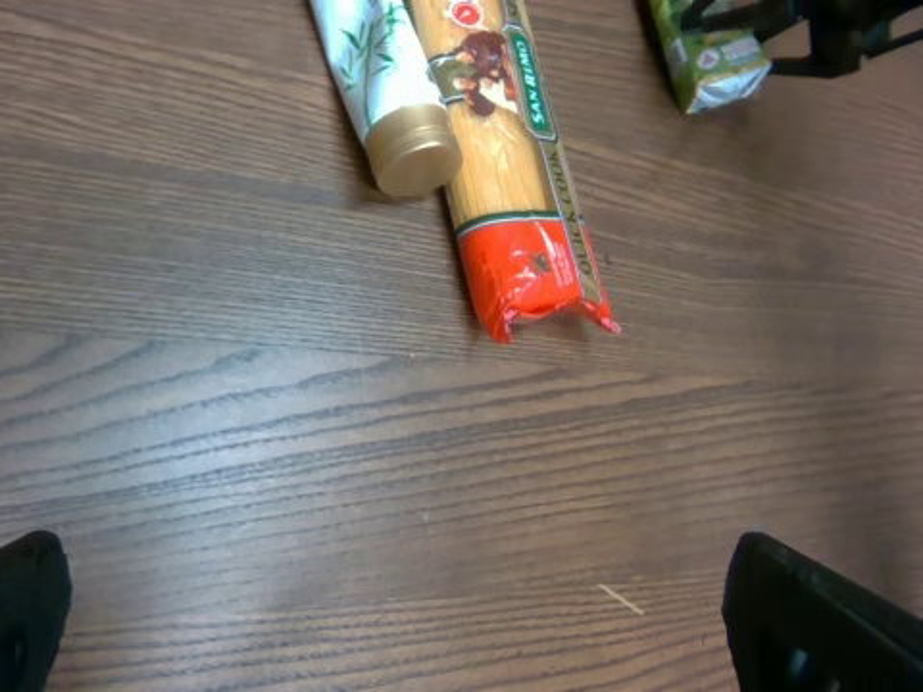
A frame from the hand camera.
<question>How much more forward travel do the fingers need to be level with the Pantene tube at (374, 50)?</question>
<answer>Close to 29.8 cm.</answer>
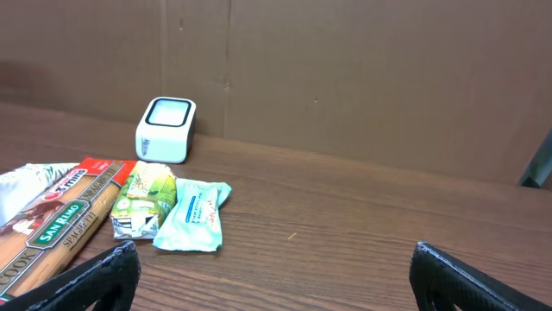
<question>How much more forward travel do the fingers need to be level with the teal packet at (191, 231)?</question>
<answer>Close to 18.8 cm.</answer>
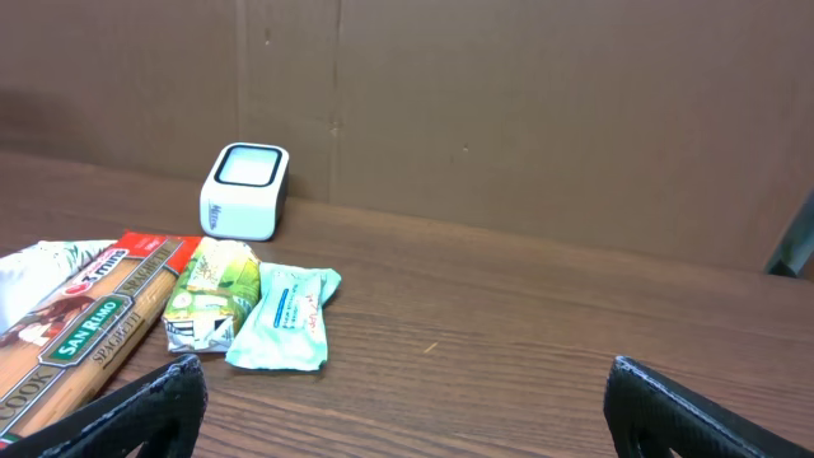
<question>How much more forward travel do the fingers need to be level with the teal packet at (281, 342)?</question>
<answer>Close to 18.8 cm.</answer>
